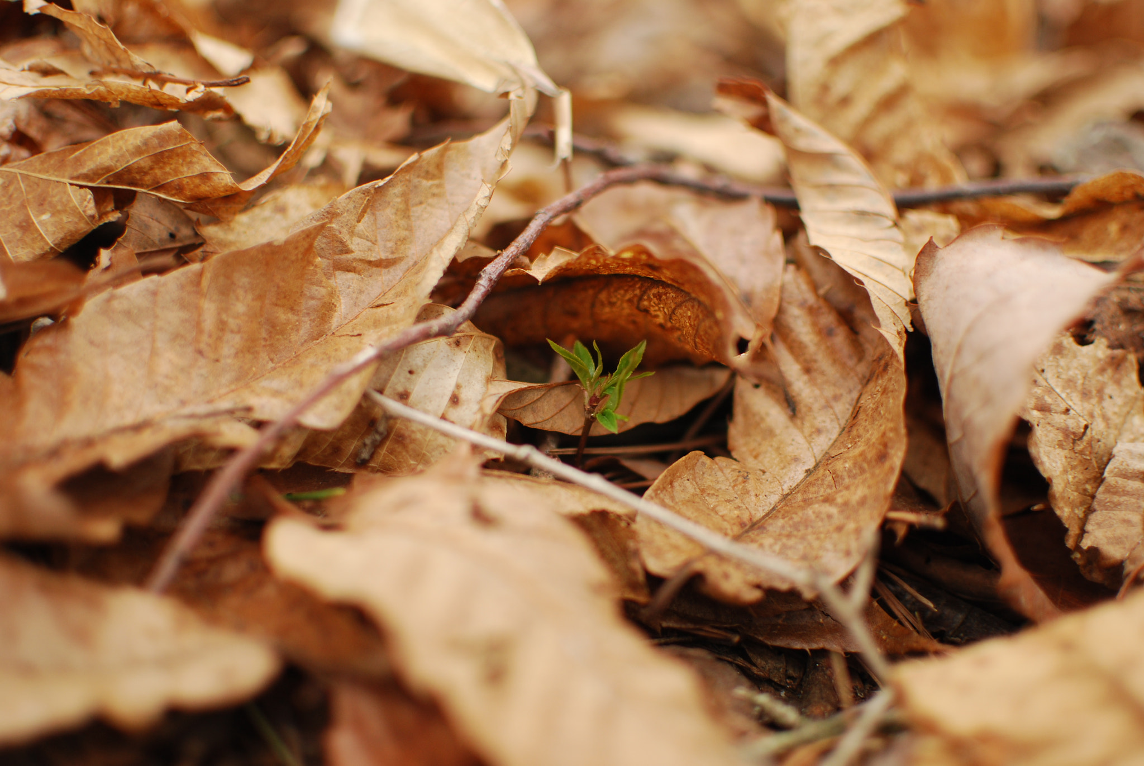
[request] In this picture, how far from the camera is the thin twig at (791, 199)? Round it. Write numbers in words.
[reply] Twenty-one centimetres.
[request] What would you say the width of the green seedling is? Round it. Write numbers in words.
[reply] Two centimetres.
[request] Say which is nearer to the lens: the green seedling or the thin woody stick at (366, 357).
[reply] The thin woody stick.
